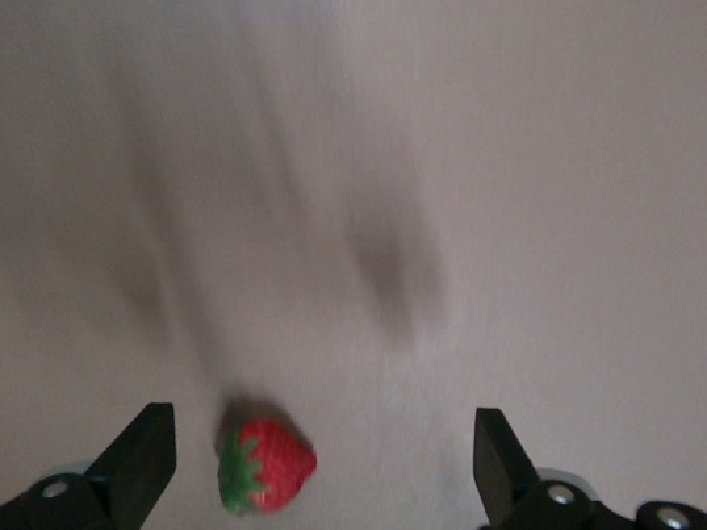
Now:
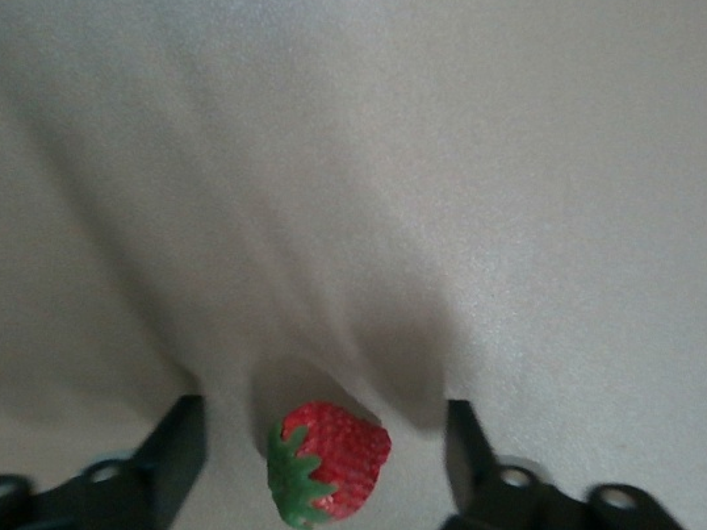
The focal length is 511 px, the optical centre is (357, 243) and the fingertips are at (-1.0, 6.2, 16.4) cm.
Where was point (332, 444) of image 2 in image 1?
[273, 455]
